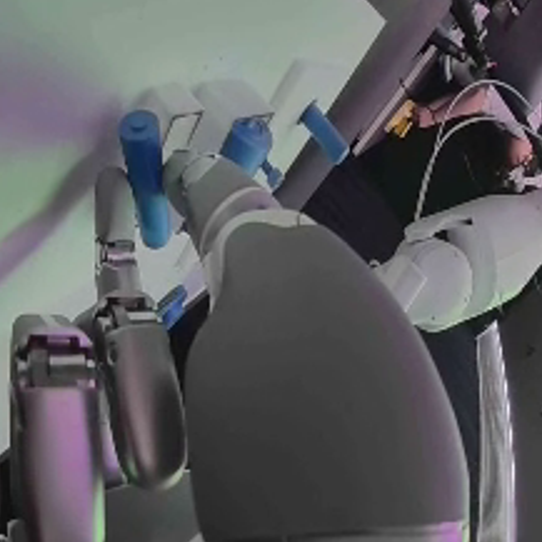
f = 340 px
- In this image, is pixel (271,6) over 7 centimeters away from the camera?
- yes
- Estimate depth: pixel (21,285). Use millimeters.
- About 117 millimeters from the camera.
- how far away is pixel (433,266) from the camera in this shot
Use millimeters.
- 385 millimeters from the camera.
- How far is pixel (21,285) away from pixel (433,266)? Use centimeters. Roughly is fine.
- About 40 centimeters, straight-line.
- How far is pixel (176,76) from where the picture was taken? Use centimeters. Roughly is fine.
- I'd say 12 centimeters.
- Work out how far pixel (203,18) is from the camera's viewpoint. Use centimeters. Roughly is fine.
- It's 11 centimeters away.
